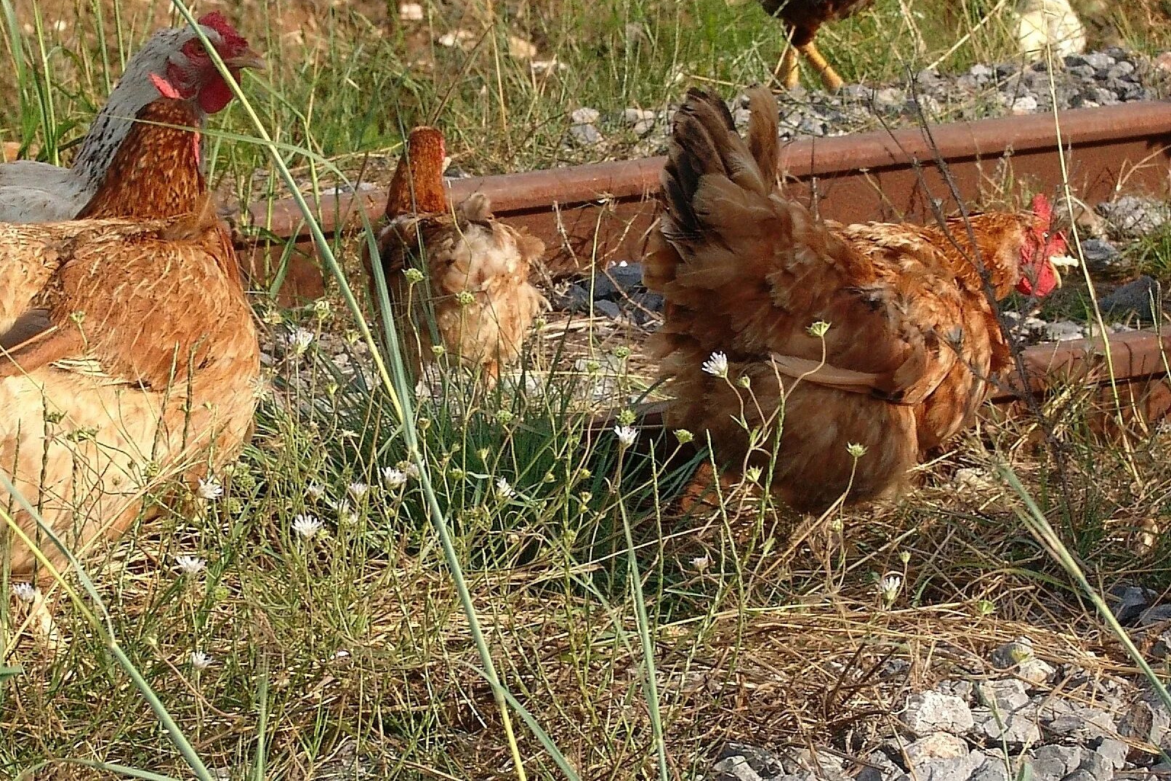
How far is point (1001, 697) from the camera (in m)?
5.449
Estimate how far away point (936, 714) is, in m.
5.305
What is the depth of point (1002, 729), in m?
5.238
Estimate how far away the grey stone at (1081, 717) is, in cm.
529.3
